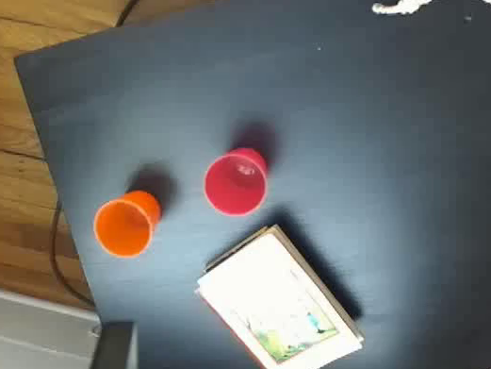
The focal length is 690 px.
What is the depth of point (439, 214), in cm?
86.8
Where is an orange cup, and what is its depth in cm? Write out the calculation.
Position in the image: (123, 223)
Edges: (116, 198), (142, 251)
Size in pixels = √((142 − 116)² + (251 − 198)²) = 59 px
Physical size ≈ 8.2 cm
Depth = focal length × physical size / size in pixels = 690 × 8.2 / 59 = 95.9 cm
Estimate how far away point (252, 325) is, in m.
0.938
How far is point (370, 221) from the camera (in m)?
0.891
